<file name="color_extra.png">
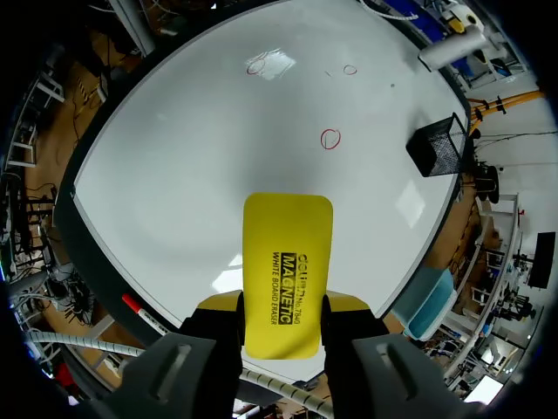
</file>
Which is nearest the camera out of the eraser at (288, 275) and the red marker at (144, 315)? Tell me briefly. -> The eraser, it seems.
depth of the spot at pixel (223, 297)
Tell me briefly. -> 3.5 inches, roughly.
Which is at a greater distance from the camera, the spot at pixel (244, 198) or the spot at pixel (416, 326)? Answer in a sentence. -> The spot at pixel (416, 326) is more distant.
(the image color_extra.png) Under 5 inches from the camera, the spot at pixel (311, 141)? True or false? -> False
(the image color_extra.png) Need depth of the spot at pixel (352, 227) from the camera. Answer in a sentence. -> The camera is 9.4 inches from the spot at pixel (352, 227).
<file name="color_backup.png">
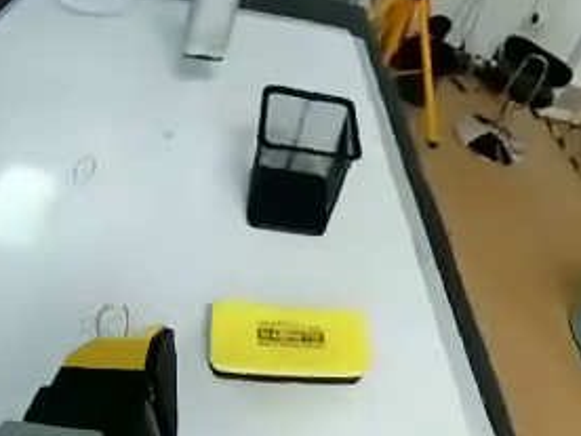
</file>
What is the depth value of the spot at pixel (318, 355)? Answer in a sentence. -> I'd say 11.5 inches.
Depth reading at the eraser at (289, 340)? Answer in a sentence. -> I'd say 11.6 inches.
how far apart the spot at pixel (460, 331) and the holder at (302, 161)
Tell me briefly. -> 7.7 inches or so.
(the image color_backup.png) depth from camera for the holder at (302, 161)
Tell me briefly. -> 12.8 inches.
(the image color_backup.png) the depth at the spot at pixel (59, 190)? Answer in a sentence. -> That's 14.3 inches.
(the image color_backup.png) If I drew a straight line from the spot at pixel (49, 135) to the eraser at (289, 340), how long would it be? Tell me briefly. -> Somewhere around 12.1 inches.
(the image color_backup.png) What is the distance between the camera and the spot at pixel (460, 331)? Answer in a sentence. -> That's 14.0 inches.
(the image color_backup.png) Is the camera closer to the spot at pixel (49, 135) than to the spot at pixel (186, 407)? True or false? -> False
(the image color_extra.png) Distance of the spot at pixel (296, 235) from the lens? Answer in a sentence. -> The spot at pixel (296, 235) sits about 3.6 inches away.
